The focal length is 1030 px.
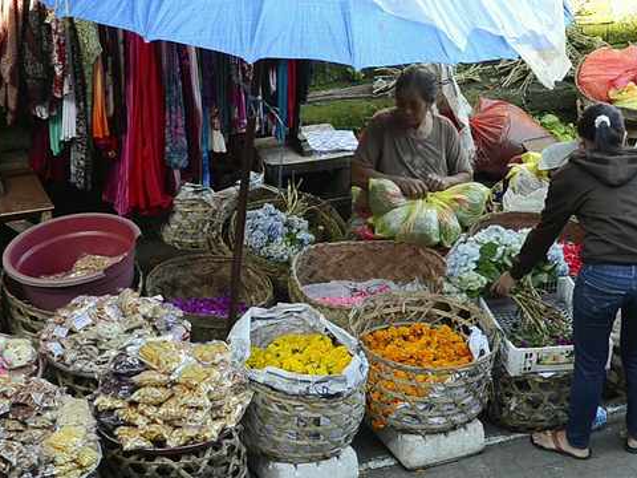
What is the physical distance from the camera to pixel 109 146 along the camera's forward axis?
593cm

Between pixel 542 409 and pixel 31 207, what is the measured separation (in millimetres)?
3022

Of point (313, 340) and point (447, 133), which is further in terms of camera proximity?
point (447, 133)

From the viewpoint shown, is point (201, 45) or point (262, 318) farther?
point (262, 318)

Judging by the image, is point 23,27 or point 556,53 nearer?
point 556,53

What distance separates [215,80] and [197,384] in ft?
7.70

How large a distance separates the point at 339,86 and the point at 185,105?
217 centimetres

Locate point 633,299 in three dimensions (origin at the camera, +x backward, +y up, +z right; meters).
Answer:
(-4.49, -0.27, 1.38)

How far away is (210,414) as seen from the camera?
419 centimetres

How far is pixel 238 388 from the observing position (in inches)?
171

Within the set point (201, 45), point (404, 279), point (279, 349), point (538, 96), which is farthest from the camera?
point (538, 96)

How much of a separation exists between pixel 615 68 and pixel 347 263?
123 inches

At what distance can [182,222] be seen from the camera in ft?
20.6

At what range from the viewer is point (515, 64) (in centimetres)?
841

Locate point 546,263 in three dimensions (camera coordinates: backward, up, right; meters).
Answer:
(-5.32, -0.13, 1.18)

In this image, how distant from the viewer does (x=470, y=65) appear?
8519 millimetres

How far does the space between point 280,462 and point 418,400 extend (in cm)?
68

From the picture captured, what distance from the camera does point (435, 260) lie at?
5662 millimetres

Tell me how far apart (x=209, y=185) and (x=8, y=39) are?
4.91 feet

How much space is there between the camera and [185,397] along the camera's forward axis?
417 cm

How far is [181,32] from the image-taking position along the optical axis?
12.7 feet

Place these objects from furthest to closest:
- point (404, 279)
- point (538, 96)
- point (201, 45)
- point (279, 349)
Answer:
point (538, 96), point (404, 279), point (279, 349), point (201, 45)

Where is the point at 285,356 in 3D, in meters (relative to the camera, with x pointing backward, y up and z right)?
(-4.73, -0.54, -0.15)
